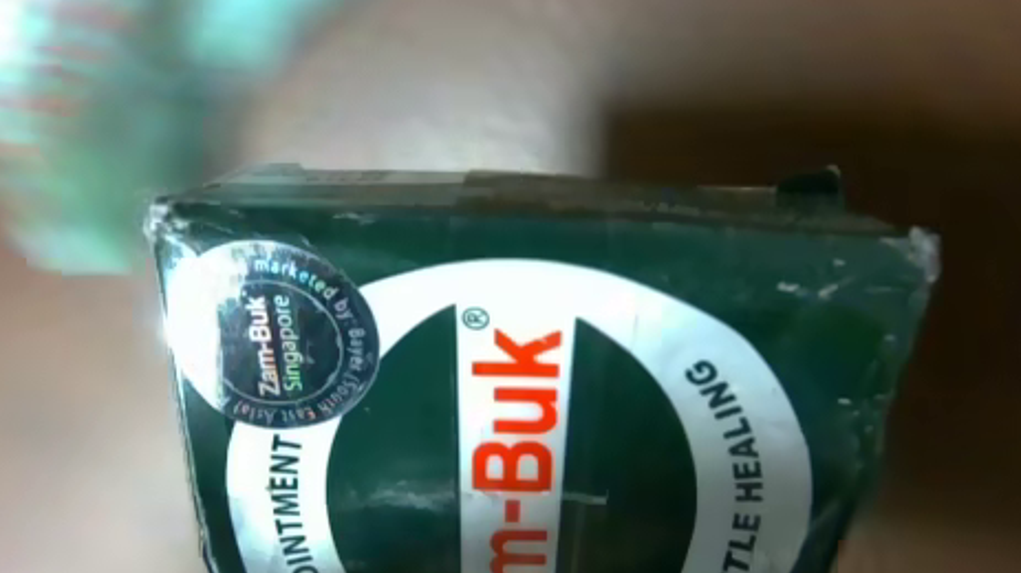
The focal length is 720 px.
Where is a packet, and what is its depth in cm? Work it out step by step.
Location: (536, 380)
Opposite edges: (191, 466), (877, 470)
Apparent size = sqrt((877 - 191)**2 + (470 - 466)**2) = 686 px
Actual size ~ 6.0 cm
Distance from the camera = focal length * actual size / apparent size = 720 * 6.0 / 686 = 6.3 cm
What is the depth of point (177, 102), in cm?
12.6
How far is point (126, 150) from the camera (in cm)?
13.1
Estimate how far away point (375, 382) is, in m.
0.06
